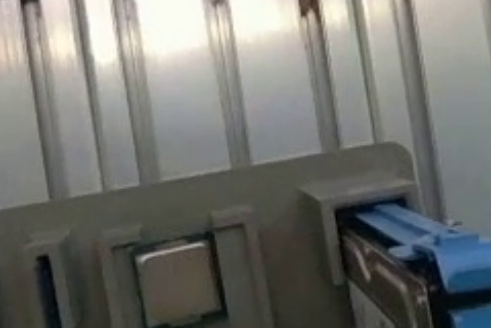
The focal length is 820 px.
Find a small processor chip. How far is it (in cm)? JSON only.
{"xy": [170, 283], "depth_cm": 33.2}
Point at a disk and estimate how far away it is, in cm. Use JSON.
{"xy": [467, 312], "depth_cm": 19.2}
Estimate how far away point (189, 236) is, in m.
0.34
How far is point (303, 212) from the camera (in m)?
0.34
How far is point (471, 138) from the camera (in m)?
0.35
